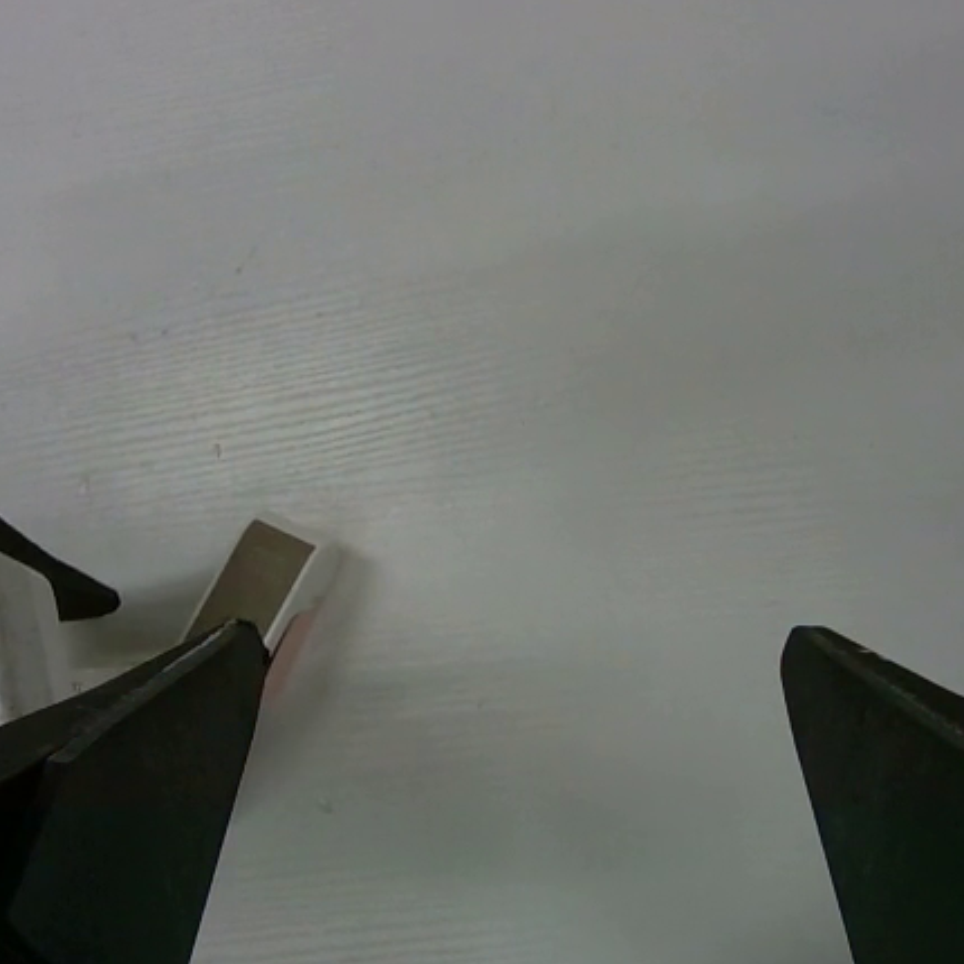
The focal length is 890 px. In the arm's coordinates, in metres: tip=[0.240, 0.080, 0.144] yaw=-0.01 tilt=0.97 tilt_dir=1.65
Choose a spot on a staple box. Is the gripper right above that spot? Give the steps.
Staple box: pixel (276, 579)
Going straight down, the gripper lands at: (582, 630)
Offset right in the picture ≈ -0.092 m
Offset up in the picture ≈ 0.017 m
Picture right, in the arm's axes = (cos(yaw), sin(yaw)) = (cos(-0.01), sin(-0.01)) = (1.000, -0.010)
Picture up, in the arm's axes = (-sin(yaw), cos(yaw)) = (0.010, 1.000)
Move = offset right · picture right + offset up · picture up = -0.092 · (1.000, -0.010) + 0.017 · (0.010, 1.000) = (-0.092, 0.018) m
Target = tip + move = (0.240, 0.080) + (-0.092, 0.018) = (0.148, 0.098) m
Length of the move = √((-0.092)² + 0.018²) = 0.094 m
Lined up (within 0.02 m)? 0.094 ≥ 0.02, so no
